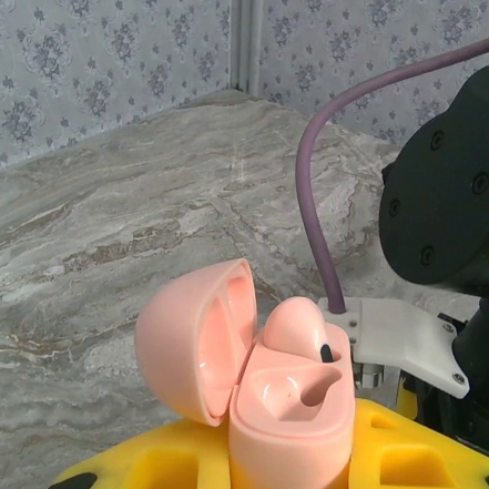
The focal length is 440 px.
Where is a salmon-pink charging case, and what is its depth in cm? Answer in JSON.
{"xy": [283, 385], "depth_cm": 7.4}
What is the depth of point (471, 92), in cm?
12.9
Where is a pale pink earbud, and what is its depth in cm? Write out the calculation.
Location: (295, 327)
Opposite edges: (269, 319), (326, 333)
Size in pixels = sqrt((326 - 269)^2 + (333 - 319)^2) = 59 px
Physical size ≈ 1.1 cm
Depth = focal length * physical size / size in pixels = 440 * 1.1 / 59 = 8.2 cm
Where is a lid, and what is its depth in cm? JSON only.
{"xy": [196, 327], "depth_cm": 6.3}
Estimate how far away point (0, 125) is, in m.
0.509
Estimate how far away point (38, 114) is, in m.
0.542
